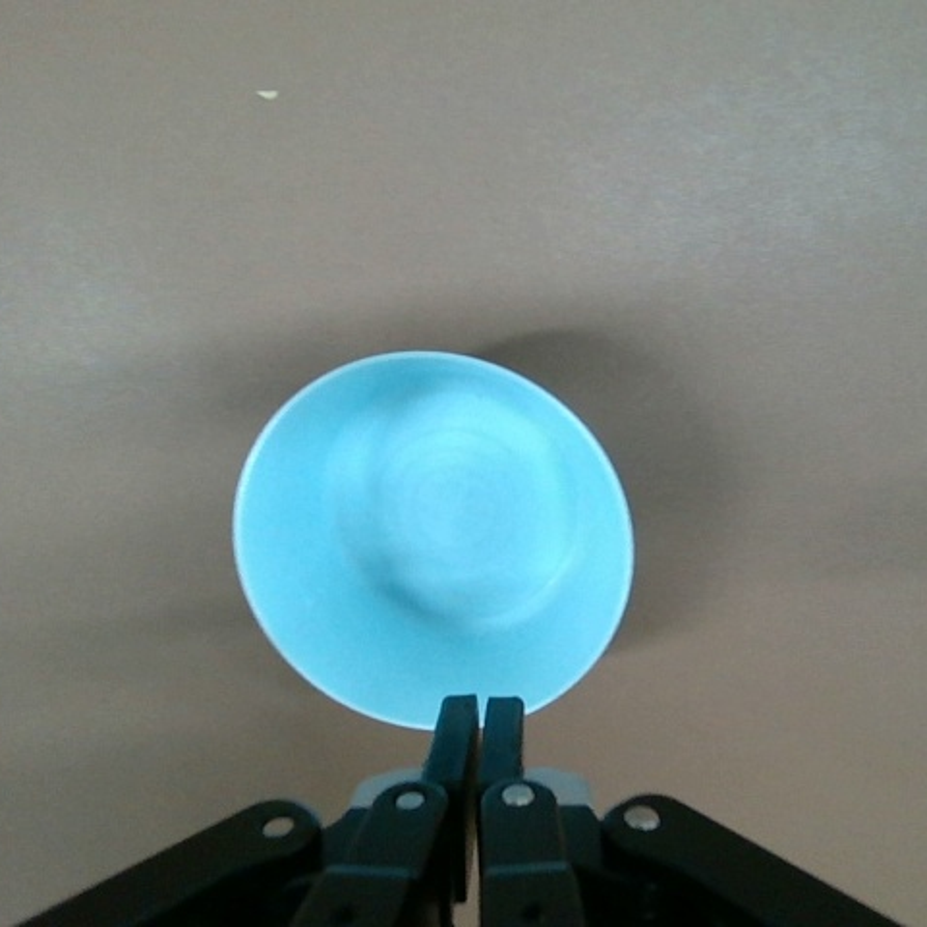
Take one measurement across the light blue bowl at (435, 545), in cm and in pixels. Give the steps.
Physical span ~ 11.9 cm
Edges: (237, 569), (626, 504)
Apparent span = sqrt((626 - 237)**2 + (569 - 504)**2) = 394 px
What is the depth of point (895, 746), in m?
0.268
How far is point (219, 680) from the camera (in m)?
0.288
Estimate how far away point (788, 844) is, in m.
0.282
